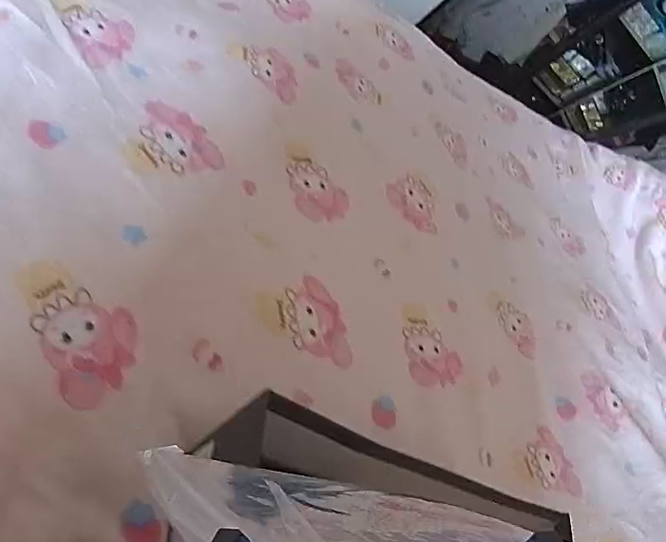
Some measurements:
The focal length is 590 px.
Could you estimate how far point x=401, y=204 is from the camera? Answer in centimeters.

about 70.0 cm

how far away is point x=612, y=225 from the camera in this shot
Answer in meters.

about 1.066 m

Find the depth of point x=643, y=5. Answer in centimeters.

about 159.2 cm

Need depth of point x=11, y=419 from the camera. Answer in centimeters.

about 29.4 cm

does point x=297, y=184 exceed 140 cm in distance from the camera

nope

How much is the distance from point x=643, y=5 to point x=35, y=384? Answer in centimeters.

about 198.5 cm

